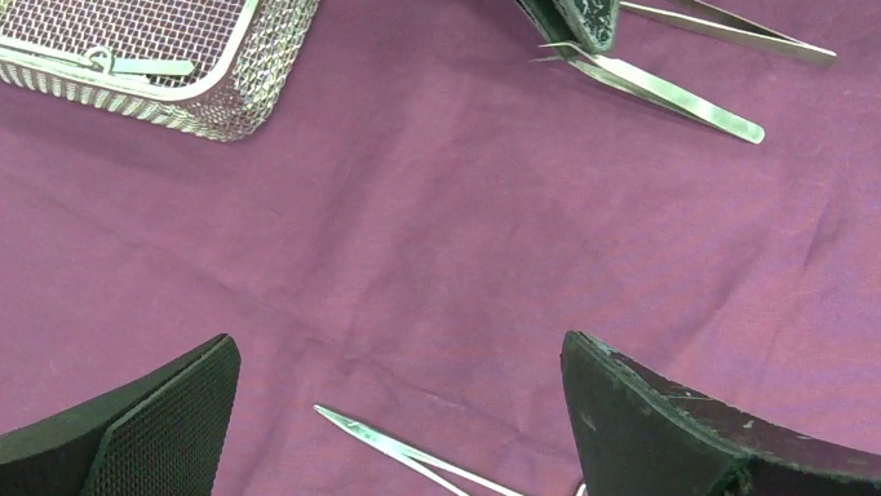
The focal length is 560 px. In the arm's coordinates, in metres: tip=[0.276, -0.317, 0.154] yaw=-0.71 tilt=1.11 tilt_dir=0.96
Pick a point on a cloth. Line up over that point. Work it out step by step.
Cloth: pixel (464, 208)
Spot straight below the gripper: (452, 375)
Error right in the picture ≈ 0.009 m
Error up in the picture ≈ 0.085 m
Picture right, in the arm's axes = (cos(yaw), sin(yaw)) = (cos(-0.71), sin(-0.71)) = (0.758, -0.652)
Picture up, in the arm's axes = (-sin(yaw), cos(yaw)) = (0.652, 0.758)
Move = error right × picture right + error up × picture up = 0.009 × (0.758, -0.652) + 0.085 × (0.652, 0.758) = (0.062, 0.059) m
New position = tip + move = (0.276, -0.317) + (0.062, 0.059) = (0.338, -0.258) m
Length of the move = √(0.062² + 0.059²) = 0.086 m
Lined up to begin with (within 0.02 m)? 0.086 ≥ 0.02, so no
